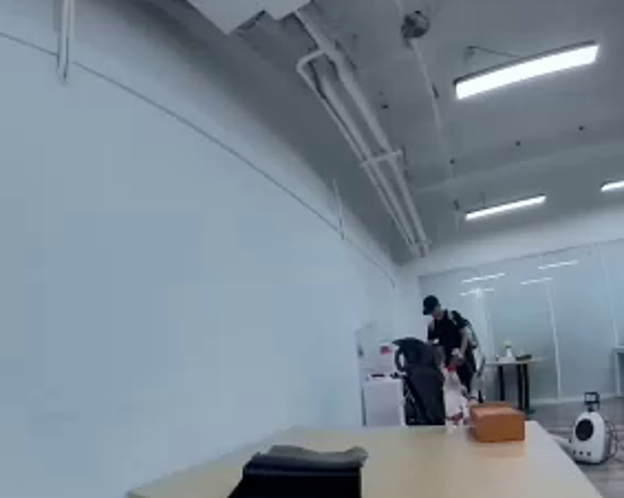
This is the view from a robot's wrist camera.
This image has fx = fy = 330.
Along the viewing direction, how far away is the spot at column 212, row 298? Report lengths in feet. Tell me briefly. The depth is 3.9 ft.
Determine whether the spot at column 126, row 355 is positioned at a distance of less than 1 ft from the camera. no
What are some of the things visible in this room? A person, tables, a brown box-like object, ceiling lights and pipes
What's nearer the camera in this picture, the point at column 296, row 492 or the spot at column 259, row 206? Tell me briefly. Closer: the point at column 296, row 492
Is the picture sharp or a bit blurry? A bit blurry
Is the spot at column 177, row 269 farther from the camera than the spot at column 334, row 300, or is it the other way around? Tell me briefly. It would be the spot at column 334, row 300.
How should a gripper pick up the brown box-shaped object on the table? Grip opposite sides gently and lift straight up
